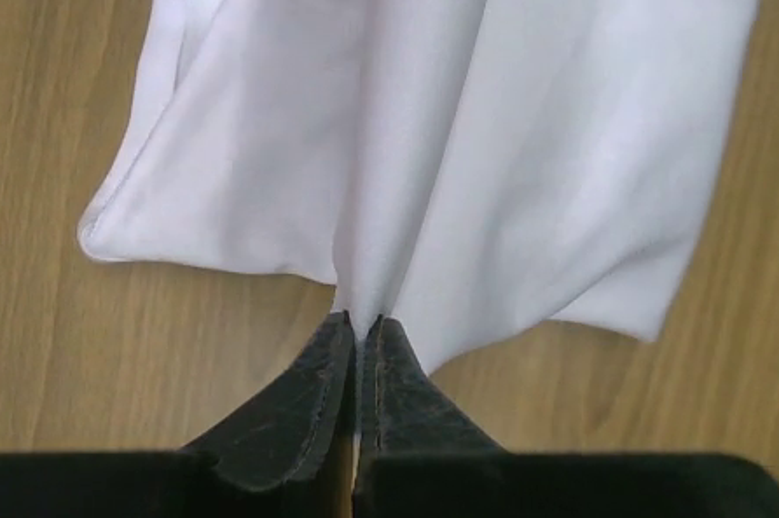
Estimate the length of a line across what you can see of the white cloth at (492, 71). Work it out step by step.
Physical size ~ 19.6 cm
Endpoints: (155, 0), (727, 121)
Size in pixels = sqrt((727 - 155)**2 + (121 - 0)**2) = 585 px
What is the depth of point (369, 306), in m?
0.14
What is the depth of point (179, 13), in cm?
24.4
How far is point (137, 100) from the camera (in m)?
0.25
